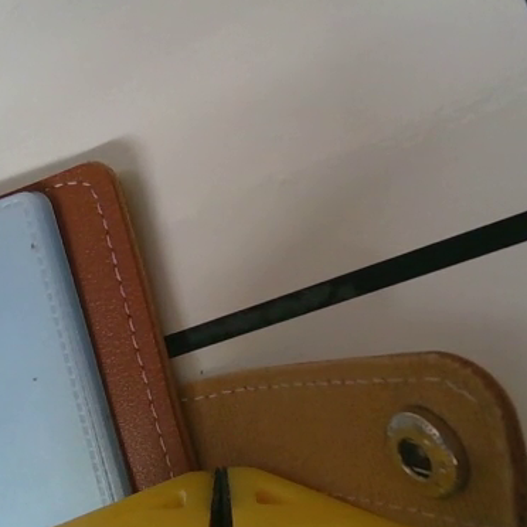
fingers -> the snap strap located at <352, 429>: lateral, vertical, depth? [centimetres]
right by 2.0, up by 1.6, back by 0.1

